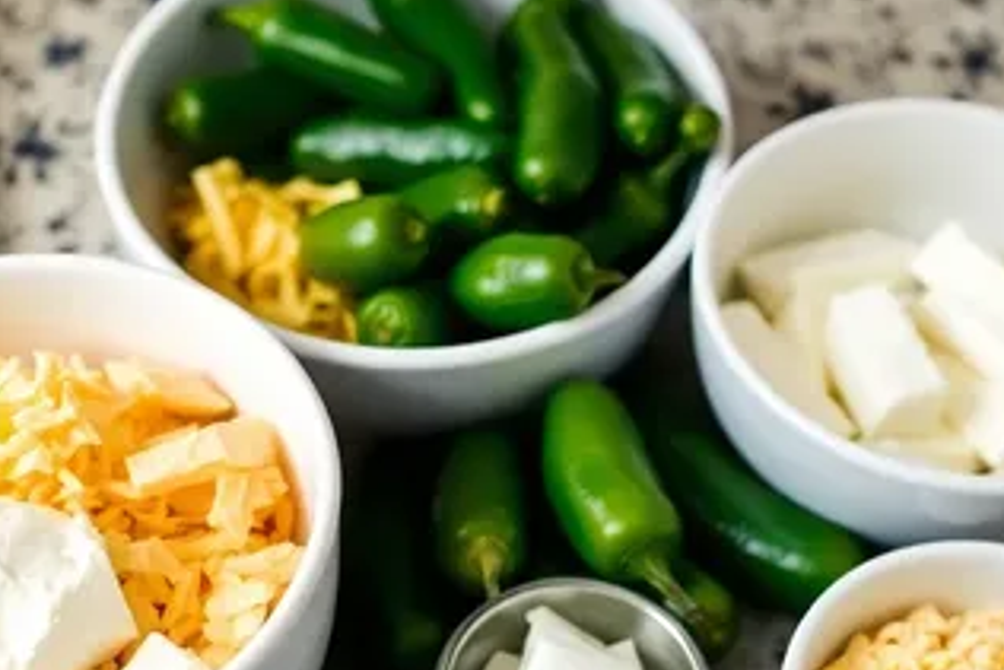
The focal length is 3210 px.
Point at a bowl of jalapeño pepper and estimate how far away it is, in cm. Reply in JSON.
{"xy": [420, 154], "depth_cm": 80.3}
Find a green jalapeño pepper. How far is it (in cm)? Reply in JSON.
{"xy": [617, 500], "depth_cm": 75.5}
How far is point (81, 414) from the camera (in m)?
0.73
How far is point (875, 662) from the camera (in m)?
0.74
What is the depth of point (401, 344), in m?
0.76
